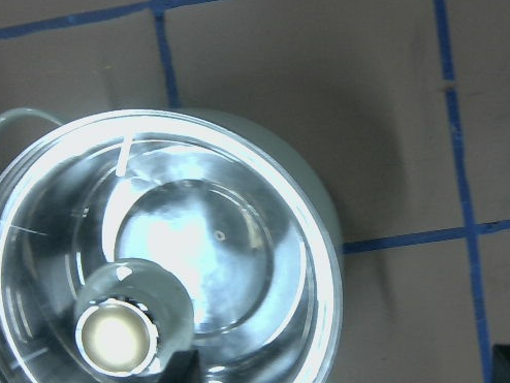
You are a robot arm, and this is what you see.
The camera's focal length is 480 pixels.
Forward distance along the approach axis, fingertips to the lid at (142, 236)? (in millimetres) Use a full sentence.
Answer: Ignoring sideways offset, the lid at (142, 236) is ahead of the fingertips along the gripper's axis by 240mm.
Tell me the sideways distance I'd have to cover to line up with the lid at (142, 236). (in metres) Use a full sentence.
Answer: Laterally, the lid at (142, 236) lies away from the gripper tips by 0.149m to the left.
